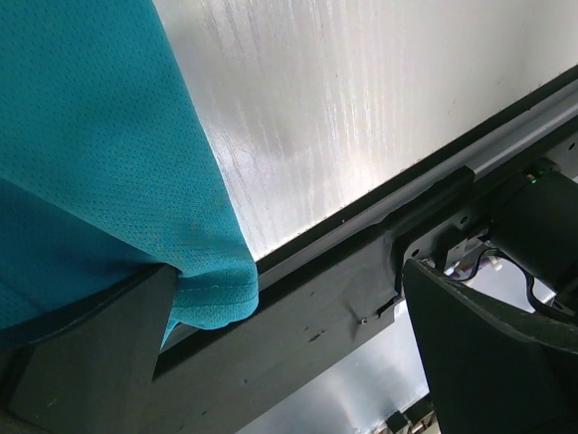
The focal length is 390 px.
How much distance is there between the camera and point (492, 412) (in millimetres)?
82

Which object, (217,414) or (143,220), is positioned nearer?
(143,220)

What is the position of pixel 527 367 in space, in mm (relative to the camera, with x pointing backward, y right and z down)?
(-70, 43, 27)

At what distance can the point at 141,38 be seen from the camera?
94 mm

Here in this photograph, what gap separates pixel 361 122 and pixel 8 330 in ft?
0.429

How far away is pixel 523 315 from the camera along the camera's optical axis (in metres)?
0.090

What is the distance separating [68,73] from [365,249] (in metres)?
0.168

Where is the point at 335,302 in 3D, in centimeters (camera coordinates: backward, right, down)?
(-24.0, 2.8, 5.3)

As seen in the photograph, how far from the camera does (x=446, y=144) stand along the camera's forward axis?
203mm

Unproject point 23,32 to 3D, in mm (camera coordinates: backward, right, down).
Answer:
(-82, -56, -39)

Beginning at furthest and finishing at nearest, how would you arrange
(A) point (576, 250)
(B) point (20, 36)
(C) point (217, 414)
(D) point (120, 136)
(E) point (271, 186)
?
(C) point (217, 414), (A) point (576, 250), (E) point (271, 186), (D) point (120, 136), (B) point (20, 36)

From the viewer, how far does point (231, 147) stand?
0.421 feet

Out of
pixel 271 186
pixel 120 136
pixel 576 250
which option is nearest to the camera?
pixel 120 136

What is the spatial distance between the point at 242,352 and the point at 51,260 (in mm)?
135

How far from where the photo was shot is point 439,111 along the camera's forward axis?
17.9 cm

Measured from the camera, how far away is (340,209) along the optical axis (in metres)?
0.192

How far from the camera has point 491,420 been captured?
0.270ft

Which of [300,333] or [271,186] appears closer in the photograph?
[271,186]

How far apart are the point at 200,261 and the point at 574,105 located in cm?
25.4

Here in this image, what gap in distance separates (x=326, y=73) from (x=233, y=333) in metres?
0.138

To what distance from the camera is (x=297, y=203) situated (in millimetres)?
167

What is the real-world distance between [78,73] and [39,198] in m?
0.035

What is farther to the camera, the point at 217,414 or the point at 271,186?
the point at 217,414
